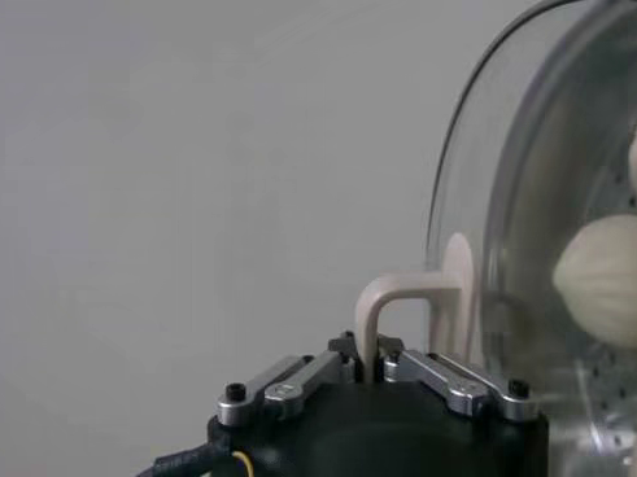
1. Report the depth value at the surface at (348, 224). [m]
0.521
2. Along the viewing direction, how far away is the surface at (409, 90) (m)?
0.503
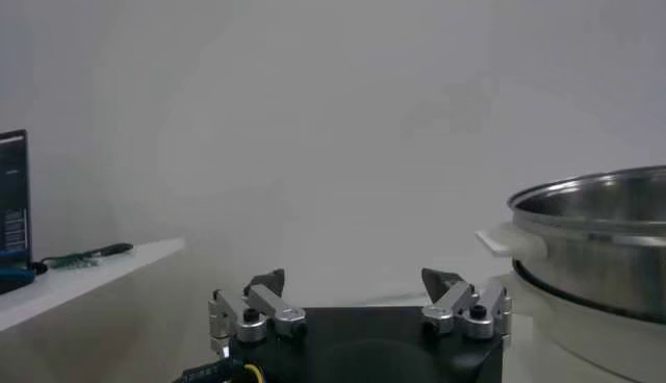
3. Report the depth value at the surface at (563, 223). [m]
0.280
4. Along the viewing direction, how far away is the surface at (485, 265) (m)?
0.679
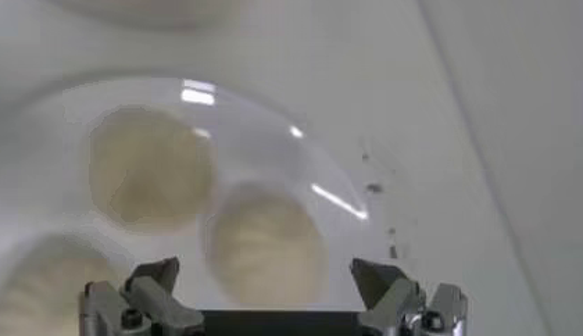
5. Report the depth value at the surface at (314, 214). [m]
0.345
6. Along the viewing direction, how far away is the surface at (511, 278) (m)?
0.428
